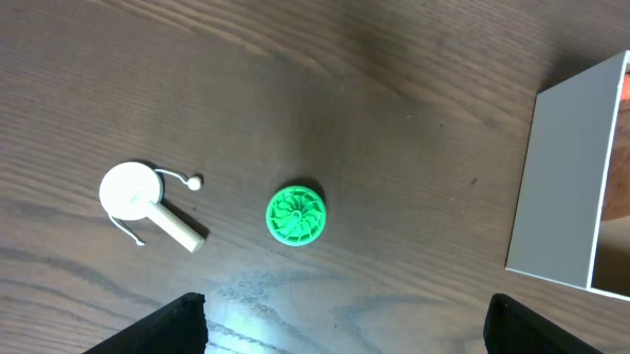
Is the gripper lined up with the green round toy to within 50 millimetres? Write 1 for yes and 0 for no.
0
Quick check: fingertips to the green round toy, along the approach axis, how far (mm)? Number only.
189
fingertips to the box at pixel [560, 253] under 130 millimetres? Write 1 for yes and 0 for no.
0
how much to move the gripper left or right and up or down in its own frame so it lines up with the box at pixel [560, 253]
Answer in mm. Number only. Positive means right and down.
(178, 94)
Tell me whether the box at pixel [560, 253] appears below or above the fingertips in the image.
above
